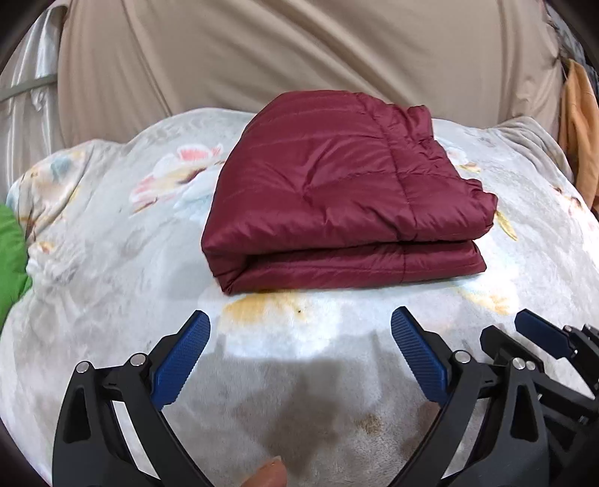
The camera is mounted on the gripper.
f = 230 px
> At what distance from the camera does point <182, 106> appear? Answer in inches. Reply in plain English.
The distance from the camera to point <182, 106> is 19.0 inches.
> Tell me the distance between the camera and point <443, 253>. Answer in inches. Reply in plain English.
The distance between the lens and point <443, 253> is 6.3 inches.
> Based on this photo, what's the distance between point <353, 285> and point <182, 106>? Answer in inches. Reply in plain English.
Taking depth into account, point <353, 285> and point <182, 106> are 24.3 inches apart.
> Need to know how much deeper point <353, 285> is than point <274, 403>. Answer in inches. Reply in plain English.
Taking point <274, 403> as the reference, point <353, 285> is farther away by 2.3 inches.
> Give me the depth of point <297, 376>. Answer in inches. Reply in plain English.
From the lens, point <297, 376> is about 5.1 inches away.
> How long would a straight line from point <245, 335> to point <274, 403> be? Answer in inches. Reply in plain English.
distance from point <245, 335> to point <274, 403> is roughly 2.1 inches
> Going by depth from the camera, is point <212, 74> the nearer one relative to point <245, 335>?
nope
> Find the distance between point <212, 74> and point <443, 253>. Answer in inches. Reply in plain English.
Straight-line distance, point <212, 74> to point <443, 253>: 23.4 inches.
